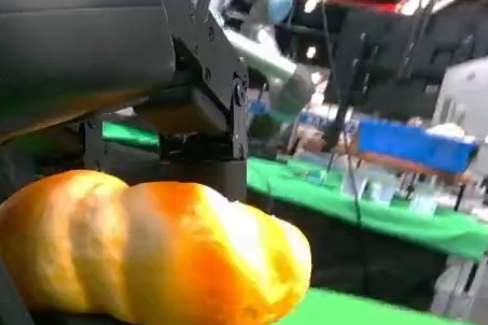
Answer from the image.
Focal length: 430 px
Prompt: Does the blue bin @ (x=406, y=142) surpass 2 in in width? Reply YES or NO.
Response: YES.

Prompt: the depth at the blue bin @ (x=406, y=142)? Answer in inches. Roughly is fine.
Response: I'd say 36 in.

